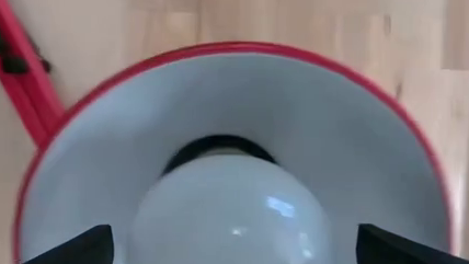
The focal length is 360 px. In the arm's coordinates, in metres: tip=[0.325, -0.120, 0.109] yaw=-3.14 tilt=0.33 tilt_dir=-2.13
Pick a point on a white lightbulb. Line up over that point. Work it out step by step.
White lightbulb: at (228, 253)
Spot straight below the gripper: (236, 238)
Error right in the image ≈ -0.007 m
Error up in the image ≈ 0.001 m
Image right, in the arm's axes = (cos(yaw), sin(yaw)) = (cos(-3.14), sin(-3.14)) = (-1.000, -0.002)
Image up, in the arm's axes = (-sin(yaw), cos(yaw)) = (0.002, -1.000)
Move = error right * image right + error up * image up = -0.007 * (-1.000, -0.002) + 0.001 * (0.002, -1.000) = (0.007, -0.001) m
Target = tip + move = (0.325, -0.120) + (0.007, -0.001) = (0.332, -0.121) m
Length of the move = sqrt(0.007^2 + (-0.001)^2) = 0.007 m
Already lined up (within 0.02 m)? 0.007 < 0.02, so yes
